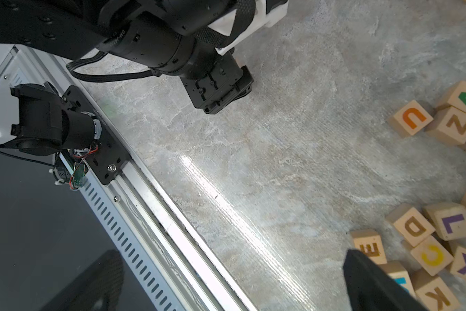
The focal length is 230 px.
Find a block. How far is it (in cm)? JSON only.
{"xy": [405, 217], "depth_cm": 26.3}
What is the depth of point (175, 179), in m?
0.384
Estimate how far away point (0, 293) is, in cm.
46.4
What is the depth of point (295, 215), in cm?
32.6
